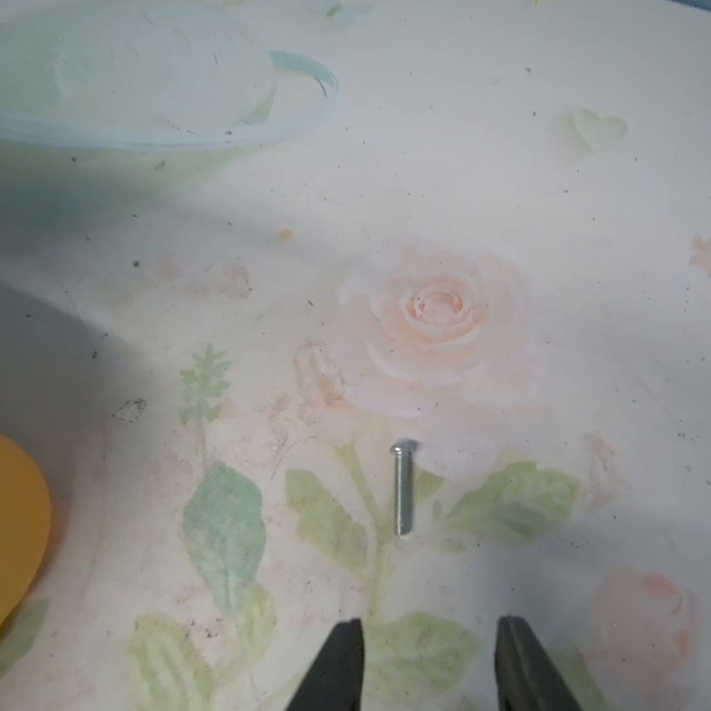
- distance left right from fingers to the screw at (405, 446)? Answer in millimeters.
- 7 mm left
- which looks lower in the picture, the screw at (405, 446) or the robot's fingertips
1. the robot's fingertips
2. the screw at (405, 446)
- 1
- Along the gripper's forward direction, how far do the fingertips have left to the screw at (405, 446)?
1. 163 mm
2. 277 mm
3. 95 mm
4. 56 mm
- 3
